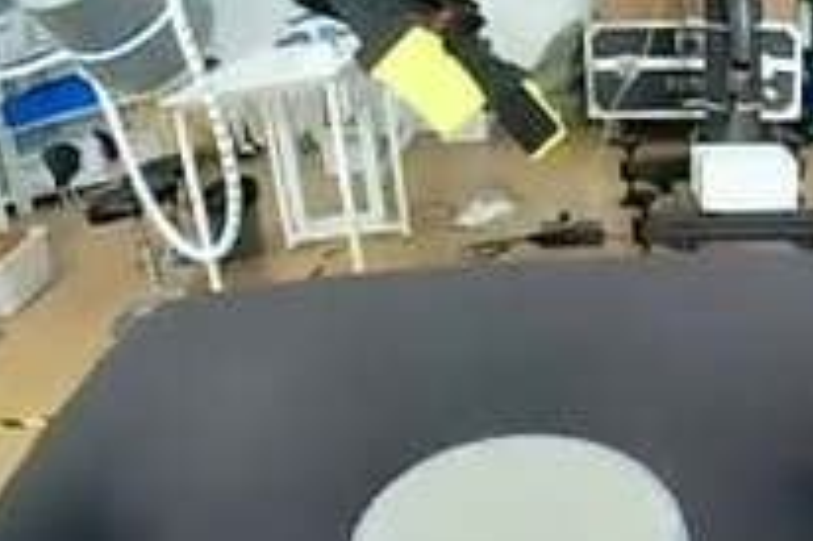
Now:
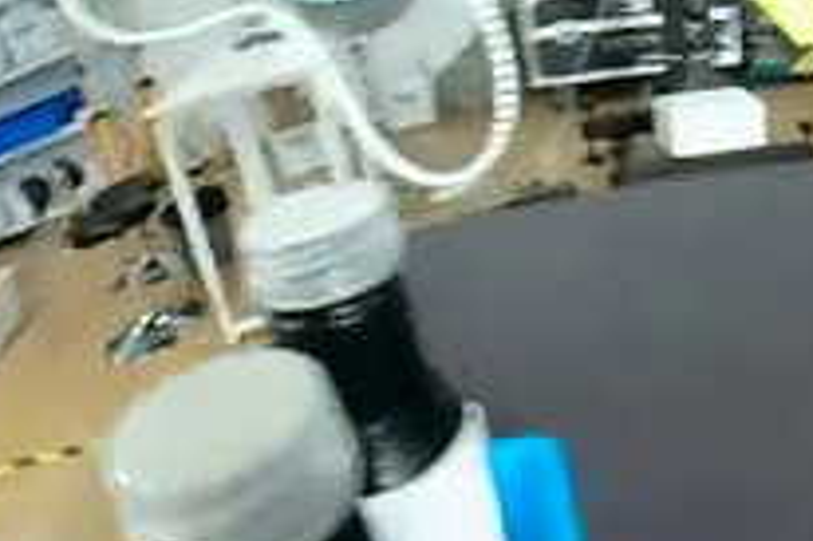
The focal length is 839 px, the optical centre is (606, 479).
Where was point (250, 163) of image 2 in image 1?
[283, 160]
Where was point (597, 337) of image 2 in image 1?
[292, 458]
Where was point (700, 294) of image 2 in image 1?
[427, 418]
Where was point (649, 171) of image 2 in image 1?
[669, 225]
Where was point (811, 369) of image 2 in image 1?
out of view
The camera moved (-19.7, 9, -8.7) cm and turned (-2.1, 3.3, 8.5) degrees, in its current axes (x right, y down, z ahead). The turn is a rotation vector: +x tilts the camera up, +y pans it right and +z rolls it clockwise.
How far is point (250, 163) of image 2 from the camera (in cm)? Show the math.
Same point in image 1: (283, 160)
Lens distortion: too large to triangulate
Estimated depth ≈ 254.2 cm
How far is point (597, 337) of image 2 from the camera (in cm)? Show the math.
Same point in image 1: (292, 458)
Lens distortion: too large to triangulate
Estimated depth ≈ 52.3 cm
